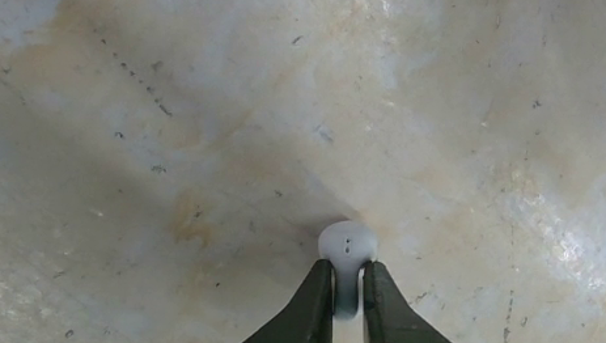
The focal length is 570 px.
Input: How much farther off is the surface at x=143, y=291 than the surface at x=72, y=21? In mm, please.
Output: Looks like 23 mm.
Input: Less than 360 mm from the camera: is that where the tiny white earbud seen at x=346, y=242 is?
Output: yes
Input: Estimate how far from the lens the surface at x=462, y=8 is. In mm, please.
Output: 149 mm from the camera.
Input: Checking: how far is the surface at x=389, y=118 from my camera right now? In mm, please.
Output: Around 153 mm.
Input: distance from camera to the surface at x=195, y=321? In mm, please.
Output: It's about 154 mm away.
